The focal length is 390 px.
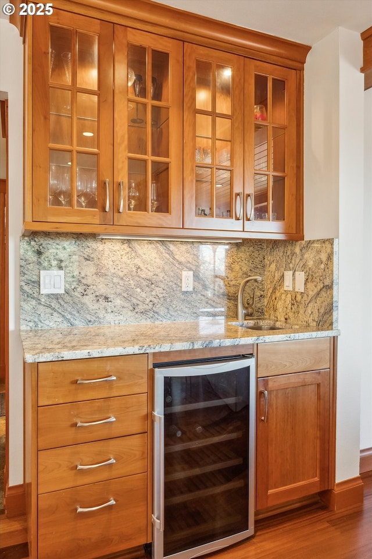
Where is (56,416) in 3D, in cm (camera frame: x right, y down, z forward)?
(-49, 52, 148)

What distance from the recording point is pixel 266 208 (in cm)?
224

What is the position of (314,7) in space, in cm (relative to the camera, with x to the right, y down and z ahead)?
(62, -132, 191)

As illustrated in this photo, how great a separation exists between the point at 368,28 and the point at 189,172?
4.07ft

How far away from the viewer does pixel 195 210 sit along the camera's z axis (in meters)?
2.04

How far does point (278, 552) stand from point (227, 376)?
2.71ft

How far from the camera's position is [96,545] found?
5.10 feet

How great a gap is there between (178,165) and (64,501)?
156 centimetres

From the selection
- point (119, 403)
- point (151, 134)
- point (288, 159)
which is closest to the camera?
point (119, 403)

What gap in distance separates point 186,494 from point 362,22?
2.47m

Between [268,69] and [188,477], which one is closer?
[188,477]

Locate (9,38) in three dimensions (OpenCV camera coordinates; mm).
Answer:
(-883, -1203, 1957)

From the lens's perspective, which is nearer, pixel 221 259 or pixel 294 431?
pixel 294 431

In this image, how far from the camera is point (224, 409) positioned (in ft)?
5.88

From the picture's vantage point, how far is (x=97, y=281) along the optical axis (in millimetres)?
2154

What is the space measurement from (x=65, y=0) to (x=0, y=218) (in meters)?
3.36

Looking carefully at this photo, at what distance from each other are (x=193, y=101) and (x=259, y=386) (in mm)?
1468

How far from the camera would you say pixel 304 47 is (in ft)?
7.35

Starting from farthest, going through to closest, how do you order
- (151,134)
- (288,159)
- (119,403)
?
(288,159) → (151,134) → (119,403)

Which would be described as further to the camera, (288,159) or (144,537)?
(288,159)

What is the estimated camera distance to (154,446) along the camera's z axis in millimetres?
1622

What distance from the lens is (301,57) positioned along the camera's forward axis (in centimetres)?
227

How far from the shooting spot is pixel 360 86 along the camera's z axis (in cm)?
217
